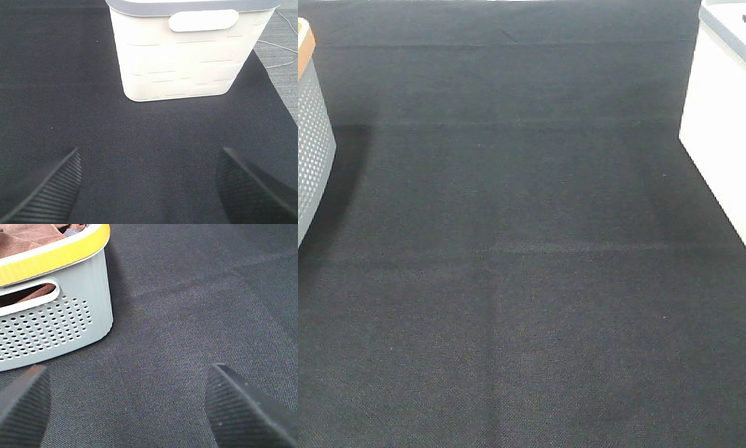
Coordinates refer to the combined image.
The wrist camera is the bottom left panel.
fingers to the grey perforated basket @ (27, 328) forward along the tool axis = 22.0 centimetres
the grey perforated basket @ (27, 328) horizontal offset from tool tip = 11.5 centimetres to the left
